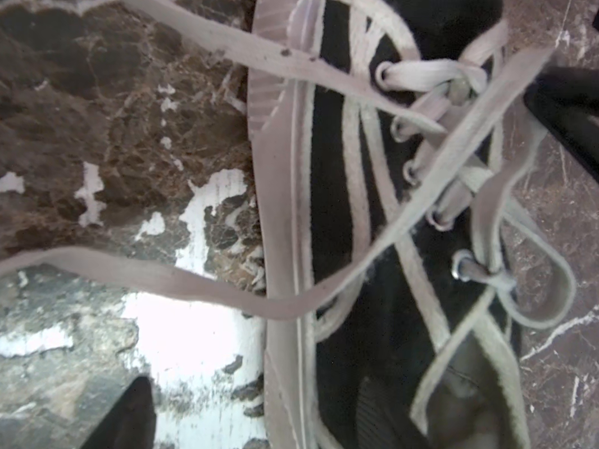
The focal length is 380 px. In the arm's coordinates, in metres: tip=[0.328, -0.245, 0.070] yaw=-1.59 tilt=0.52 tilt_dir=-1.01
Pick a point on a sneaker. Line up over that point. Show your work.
Sneaker: at (386, 83)
Spot straight below the gripper: (181, 293)
Error right in the image: about 0.056 m
Error up in the image: about 0.074 m
Image right, in the arm's axes = (cos(yaw), sin(yaw)) = (cos(-1.59), sin(-1.59)) = (-0.019, -1.000)
Image up, in the arm's axes = (-sin(yaw), cos(yaw)) = (1.000, -0.019)
Move = error right * image right + error up * image up = 0.056 * (-0.019, -1.000) + 0.074 * (1.000, -0.019) = (0.073, -0.057) m
Target = tip + move = (0.328, -0.245) + (0.073, -0.057) = (0.401, -0.302) m
Distance to move = sqrt(0.073^2 + (-0.057)^2) = 0.093 m
Lined up before the move (within 0.02 m)? 0.093 >= 0.02, so no
